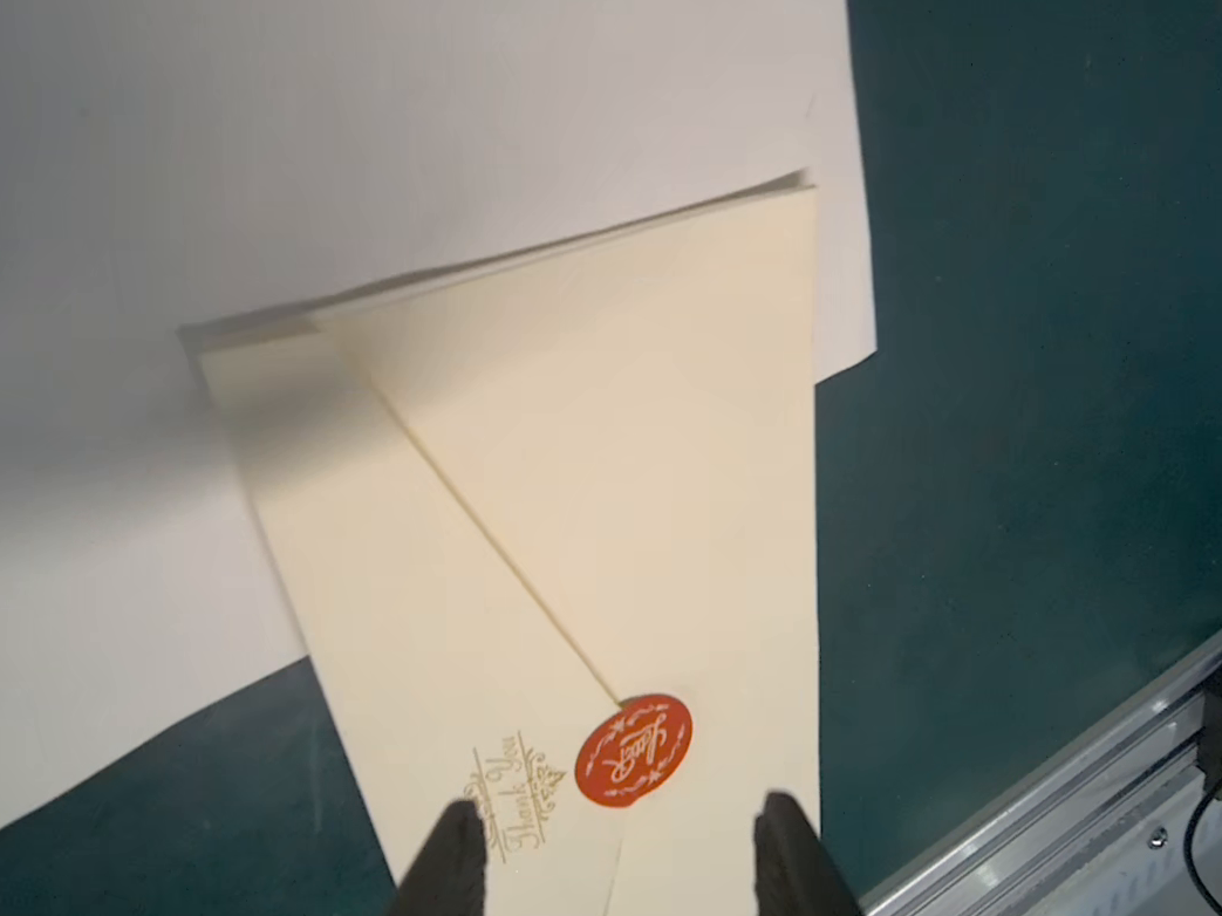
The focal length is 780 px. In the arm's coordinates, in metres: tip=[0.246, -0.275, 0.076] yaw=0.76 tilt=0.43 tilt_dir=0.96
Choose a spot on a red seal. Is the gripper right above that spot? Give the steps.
Red seal: pixel (634, 749)
Where the gripper would land: (482, 525)
Gap right in the image ≈ 0.033 m
Gap up in the image ≈ -0.068 m
Image right, in the arm's axes = (cos(yaw), sin(yaw)) = (cos(0.76), sin(0.76)) = (0.725, 0.689)
Image up, in the arm's axes = (-sin(yaw), cos(yaw)) = (-0.689, 0.725)
Move = gap right × image right + gap up × image up = 0.033 × (0.725, 0.689) + (-0.068) × (-0.689, 0.725) = (0.071, -0.027) m
Target = tip + move = (0.246, -0.275) + (0.071, -0.027) = (0.317, -0.302) m
Length of the move = √(0.071² + (-0.027)²) = 0.076 m
Lined up (within 0.02 m)? 0.076 ≥ 0.02, so no
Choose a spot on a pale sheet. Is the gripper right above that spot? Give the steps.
Pale sheet: pixel (120, 29)
Where the gripper would land: (482, 525)
Gap right in the image ≈ -0.042 m
Gap up in the image ≈ 0.082 m
Image right, in the arm's axes = (cos(yaw), sin(yaw)) = (cos(0.76), sin(0.76)) = (0.725, 0.689)
Image up, in the arm's axes = (-sin(yaw), cos(yaw)) = (-0.689, 0.725)
Move = gap right × image right + gap up × image up = -0.042 × (0.725, 0.689) + 0.082 × (-0.689, 0.725) = (-0.087, 0.031) m
Target = tip + move = (0.246, -0.275) + (-0.087, 0.031) = (0.159, -0.244) m
Length of the move = √((-0.087)² + 0.031²) = 0.092 m
Lined up (within 0.02 m)? 0.092 ≥ 0.02, so no
